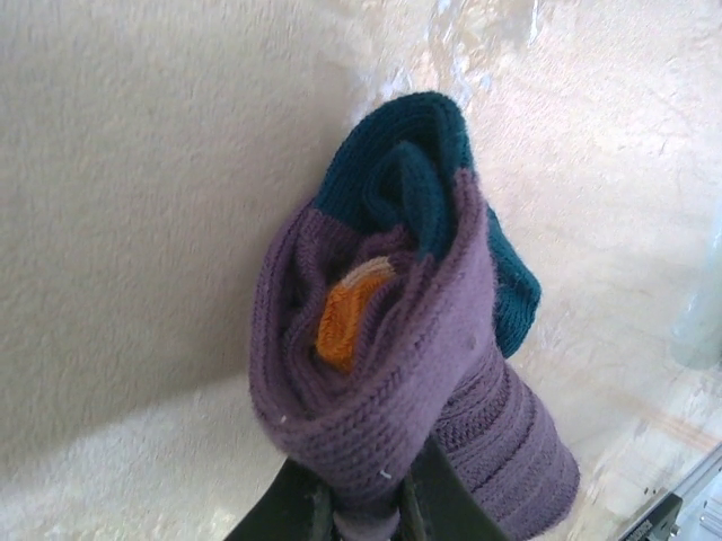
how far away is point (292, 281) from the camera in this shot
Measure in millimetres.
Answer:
96
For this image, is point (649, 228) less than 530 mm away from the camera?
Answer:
yes
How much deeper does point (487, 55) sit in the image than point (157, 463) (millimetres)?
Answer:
23
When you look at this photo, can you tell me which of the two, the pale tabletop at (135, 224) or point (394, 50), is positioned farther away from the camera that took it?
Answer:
point (394, 50)
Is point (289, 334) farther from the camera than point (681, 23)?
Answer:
no
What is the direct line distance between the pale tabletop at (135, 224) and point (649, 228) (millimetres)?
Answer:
238
